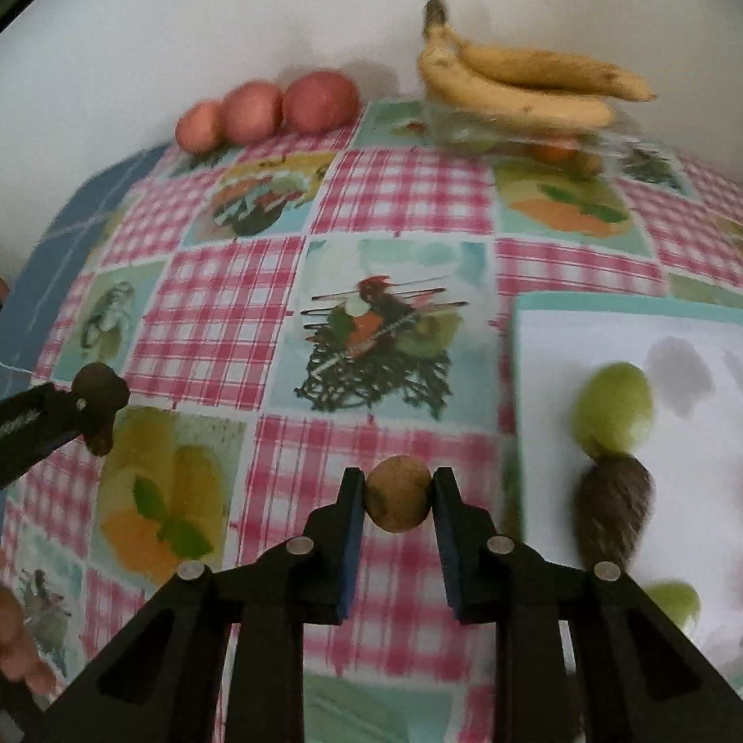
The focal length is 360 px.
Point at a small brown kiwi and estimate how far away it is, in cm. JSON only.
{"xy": [397, 494], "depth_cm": 11.2}
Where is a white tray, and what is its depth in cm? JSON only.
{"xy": [687, 331], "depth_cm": 16.8}
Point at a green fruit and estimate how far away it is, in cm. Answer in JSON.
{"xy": [613, 413], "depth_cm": 13.0}
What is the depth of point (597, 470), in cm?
13.0
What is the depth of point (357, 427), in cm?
17.6
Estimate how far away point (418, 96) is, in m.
0.314
